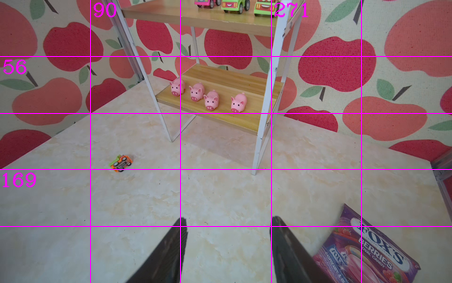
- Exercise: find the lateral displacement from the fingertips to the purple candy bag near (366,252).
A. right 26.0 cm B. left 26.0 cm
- A. right 26.0 cm
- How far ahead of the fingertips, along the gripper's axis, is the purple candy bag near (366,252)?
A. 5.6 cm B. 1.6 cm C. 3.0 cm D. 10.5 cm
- D. 10.5 cm
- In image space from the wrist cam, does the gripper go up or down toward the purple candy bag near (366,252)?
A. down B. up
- A. down
